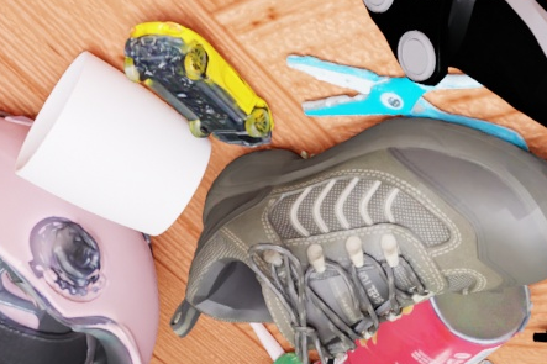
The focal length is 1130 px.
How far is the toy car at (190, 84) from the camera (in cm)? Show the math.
Edge pixels: (134, 26), (266, 143)
Physical size ≈ 9.7 cm
Apparent size = √((266 - 134)² + (143 - 26)²) = 176 px
Distance = focal length × physical size / apparent size = 1130 × 9.7 / 176 = 62.3 cm
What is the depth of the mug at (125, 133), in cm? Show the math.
Edge pixels: (41, 107), (192, 197)
Physical size ≈ 10.5 cm
Apparent size = √((192 - 41)² + (197 - 107)²) = 176 px
Distance = focal length × physical size / apparent size = 1130 × 10.5 / 176 = 67.4 cm
